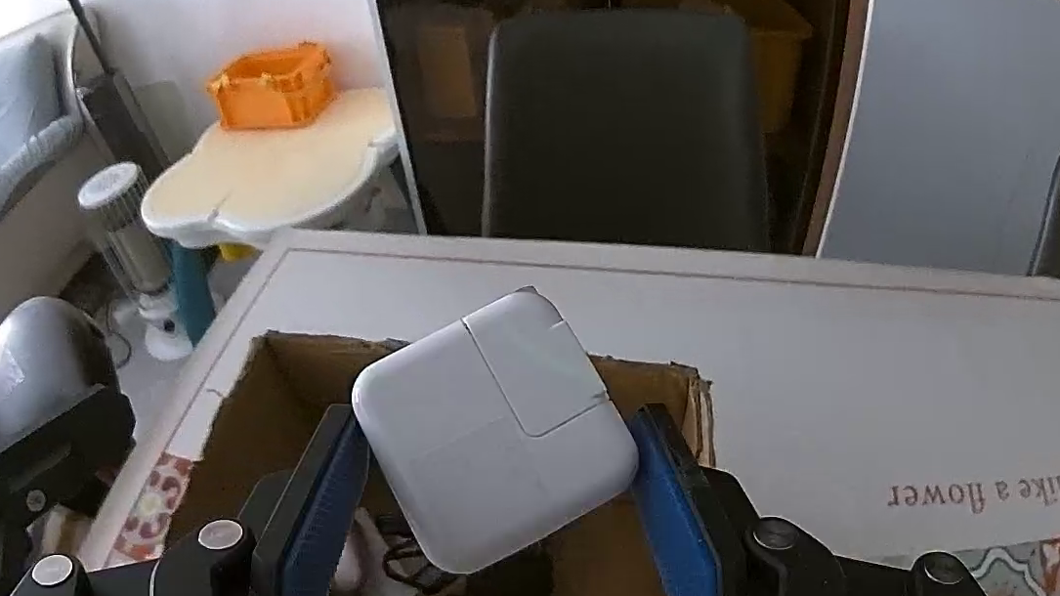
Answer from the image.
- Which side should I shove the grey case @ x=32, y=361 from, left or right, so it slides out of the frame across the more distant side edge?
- Left
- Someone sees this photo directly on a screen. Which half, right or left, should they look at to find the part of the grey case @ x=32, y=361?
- Left
